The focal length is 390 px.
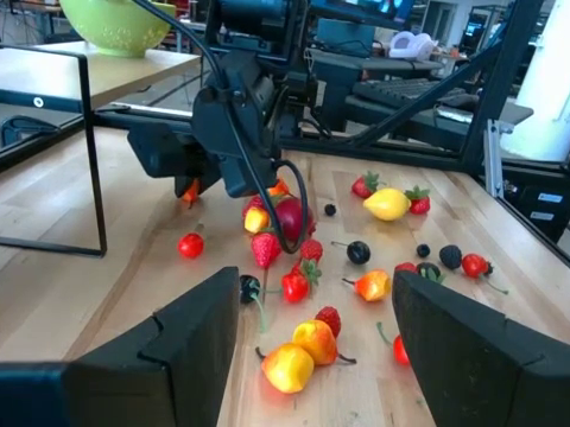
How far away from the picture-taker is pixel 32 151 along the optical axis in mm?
552

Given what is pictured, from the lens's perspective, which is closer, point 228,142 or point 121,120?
point 228,142

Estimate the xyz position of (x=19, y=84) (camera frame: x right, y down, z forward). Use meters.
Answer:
(-0.250, -0.121, 0.358)

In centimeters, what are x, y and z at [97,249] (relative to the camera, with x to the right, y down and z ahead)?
(-18.8, 3.6, 38.3)

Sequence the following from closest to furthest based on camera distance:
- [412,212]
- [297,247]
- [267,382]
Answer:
1. [267,382]
2. [297,247]
3. [412,212]

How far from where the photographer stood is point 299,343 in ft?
0.957

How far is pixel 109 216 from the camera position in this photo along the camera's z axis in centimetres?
44.3

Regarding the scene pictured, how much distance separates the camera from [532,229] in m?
0.566

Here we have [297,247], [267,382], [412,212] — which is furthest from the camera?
[412,212]

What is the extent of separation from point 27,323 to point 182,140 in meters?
0.234

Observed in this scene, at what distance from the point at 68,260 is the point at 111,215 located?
0.091 meters

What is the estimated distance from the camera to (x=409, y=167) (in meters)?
0.723

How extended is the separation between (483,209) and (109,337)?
0.552 metres

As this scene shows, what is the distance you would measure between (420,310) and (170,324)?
0.056 meters

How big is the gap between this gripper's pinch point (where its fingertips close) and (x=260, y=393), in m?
0.198

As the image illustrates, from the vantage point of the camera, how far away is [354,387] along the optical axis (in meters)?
0.289

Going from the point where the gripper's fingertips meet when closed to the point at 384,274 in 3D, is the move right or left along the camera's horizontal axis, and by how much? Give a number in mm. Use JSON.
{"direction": "right", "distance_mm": 87}

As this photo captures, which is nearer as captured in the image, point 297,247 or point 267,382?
point 267,382

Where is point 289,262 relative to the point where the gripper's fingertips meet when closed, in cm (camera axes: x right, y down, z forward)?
(-0.5, 3.3, 30.6)

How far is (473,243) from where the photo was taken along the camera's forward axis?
0.506 m

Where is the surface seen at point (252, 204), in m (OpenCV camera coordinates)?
(-0.040, -0.011, 0.467)

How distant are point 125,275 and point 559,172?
2.870ft

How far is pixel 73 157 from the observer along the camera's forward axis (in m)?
0.557

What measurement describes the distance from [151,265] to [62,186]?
204 mm

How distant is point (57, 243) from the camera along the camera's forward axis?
384 millimetres

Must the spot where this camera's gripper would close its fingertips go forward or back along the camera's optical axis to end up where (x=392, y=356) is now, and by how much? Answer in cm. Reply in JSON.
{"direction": "forward", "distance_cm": 21.1}
